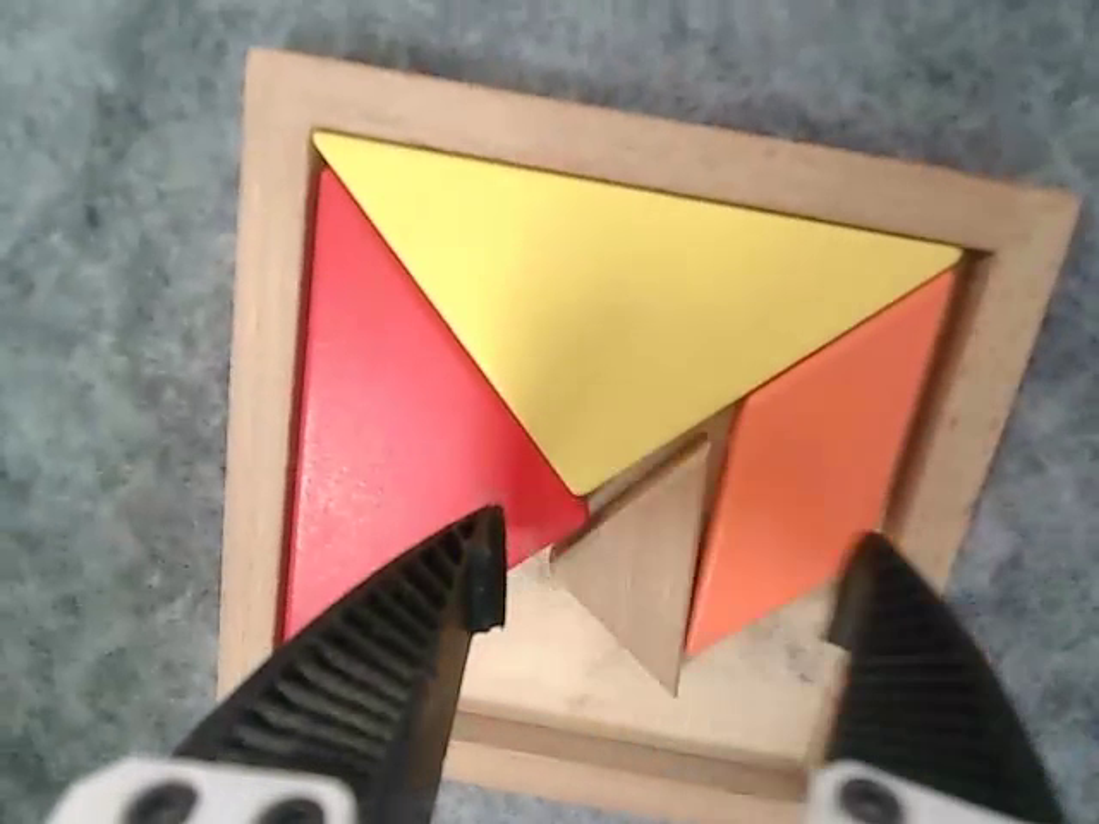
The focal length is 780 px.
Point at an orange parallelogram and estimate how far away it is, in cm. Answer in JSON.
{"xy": [807, 483], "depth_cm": 12.5}
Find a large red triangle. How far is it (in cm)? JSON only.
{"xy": [397, 431], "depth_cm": 12.9}
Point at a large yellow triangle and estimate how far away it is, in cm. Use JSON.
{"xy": [619, 328], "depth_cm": 12.1}
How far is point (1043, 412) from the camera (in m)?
0.129
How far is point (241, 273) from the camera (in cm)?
12.4
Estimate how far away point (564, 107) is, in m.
0.113
